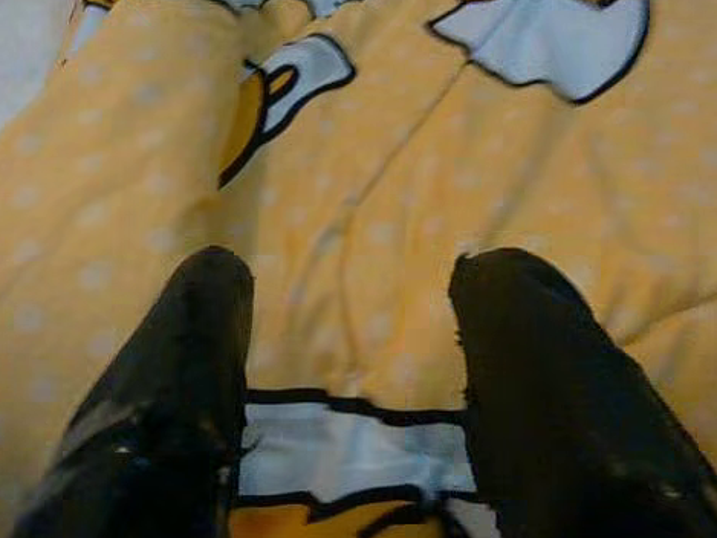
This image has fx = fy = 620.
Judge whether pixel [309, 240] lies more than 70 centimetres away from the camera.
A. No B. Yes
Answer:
A
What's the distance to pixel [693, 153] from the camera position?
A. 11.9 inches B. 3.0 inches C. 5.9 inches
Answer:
A
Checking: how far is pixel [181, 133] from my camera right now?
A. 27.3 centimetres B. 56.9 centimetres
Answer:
A
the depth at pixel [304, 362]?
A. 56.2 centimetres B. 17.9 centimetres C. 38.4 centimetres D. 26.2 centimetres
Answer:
D
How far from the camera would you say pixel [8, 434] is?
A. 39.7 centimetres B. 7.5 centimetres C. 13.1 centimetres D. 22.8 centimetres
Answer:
D
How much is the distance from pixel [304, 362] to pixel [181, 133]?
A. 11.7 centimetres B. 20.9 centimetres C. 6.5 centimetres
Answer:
A
